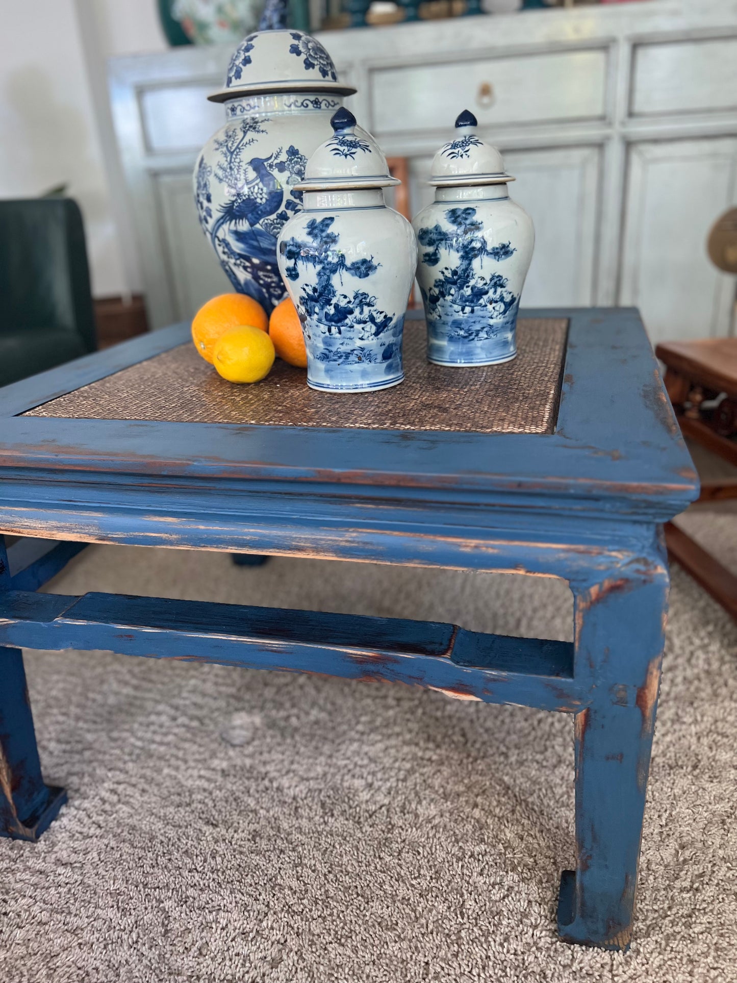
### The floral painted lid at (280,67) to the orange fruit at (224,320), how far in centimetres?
28.6

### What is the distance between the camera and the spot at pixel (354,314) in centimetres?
99.2

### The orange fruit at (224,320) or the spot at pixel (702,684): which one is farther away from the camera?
spot at pixel (702,684)

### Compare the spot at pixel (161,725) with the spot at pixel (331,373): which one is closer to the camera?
spot at pixel (331,373)

